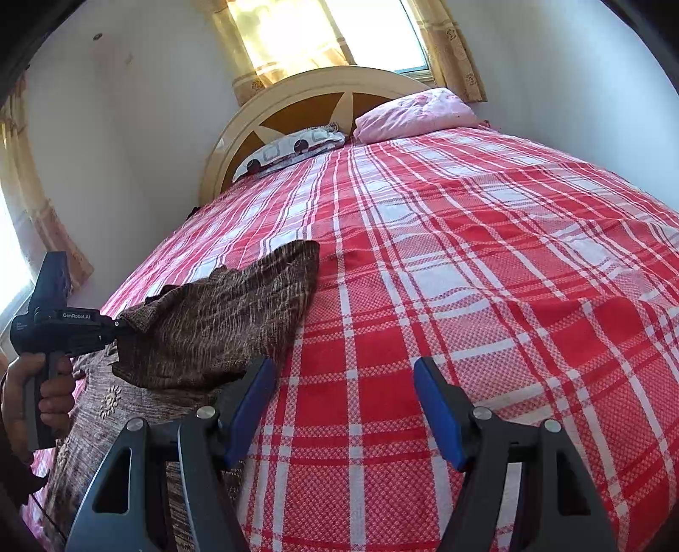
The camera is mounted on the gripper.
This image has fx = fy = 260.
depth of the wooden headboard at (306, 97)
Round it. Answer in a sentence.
That's 48 inches.
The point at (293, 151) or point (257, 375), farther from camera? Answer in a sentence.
That's the point at (293, 151).
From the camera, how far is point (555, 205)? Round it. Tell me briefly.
Roughly 9 inches.
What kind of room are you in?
A bedroom.
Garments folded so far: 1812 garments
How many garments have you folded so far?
I have folded 1812 garments so far.
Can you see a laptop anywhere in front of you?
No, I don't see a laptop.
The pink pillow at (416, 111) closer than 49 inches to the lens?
yep
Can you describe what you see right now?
I see a bed with a red and white plaid cover, two pillows against an arched headboard, a brown garment lying on the bed, and a hand holding a black gripper device on the left.
